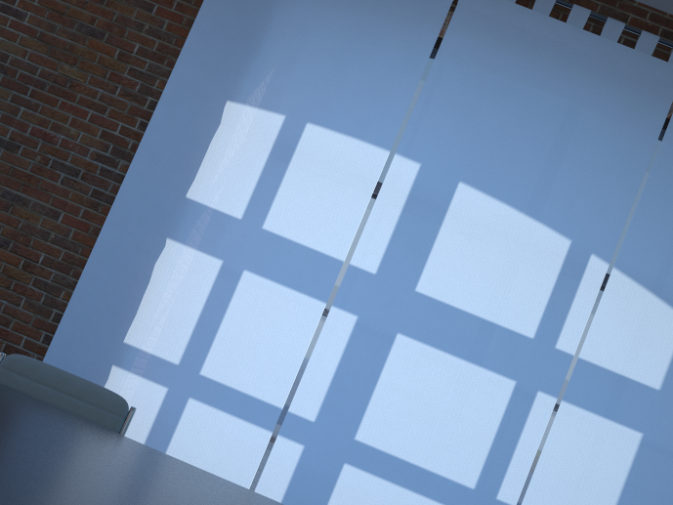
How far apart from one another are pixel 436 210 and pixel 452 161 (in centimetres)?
29

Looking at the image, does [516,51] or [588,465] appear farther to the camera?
[516,51]

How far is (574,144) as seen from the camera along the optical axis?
4.88 meters

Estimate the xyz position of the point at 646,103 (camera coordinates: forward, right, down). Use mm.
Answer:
(4920, 1719, -826)

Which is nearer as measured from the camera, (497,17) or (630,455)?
(630,455)

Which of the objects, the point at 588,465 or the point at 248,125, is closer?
the point at 588,465

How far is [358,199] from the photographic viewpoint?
15.8 ft

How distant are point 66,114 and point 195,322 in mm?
1428

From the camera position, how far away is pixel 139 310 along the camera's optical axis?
471 cm

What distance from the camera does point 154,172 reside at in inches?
191

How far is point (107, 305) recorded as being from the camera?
185 inches

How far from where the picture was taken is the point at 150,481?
2.36 metres

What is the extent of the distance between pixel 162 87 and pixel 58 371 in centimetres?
225

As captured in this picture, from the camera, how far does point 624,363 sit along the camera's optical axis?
467 cm

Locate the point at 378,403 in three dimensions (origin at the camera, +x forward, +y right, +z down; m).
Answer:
(4.63, 0.23, 0.82)

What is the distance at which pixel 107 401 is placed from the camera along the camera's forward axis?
10.6 ft

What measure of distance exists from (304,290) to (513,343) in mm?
1169

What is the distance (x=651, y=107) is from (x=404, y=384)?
2061mm

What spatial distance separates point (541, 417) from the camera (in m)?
4.62

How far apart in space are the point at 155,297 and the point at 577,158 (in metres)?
2.45

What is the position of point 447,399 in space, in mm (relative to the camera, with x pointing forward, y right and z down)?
(4633, 599, 789)
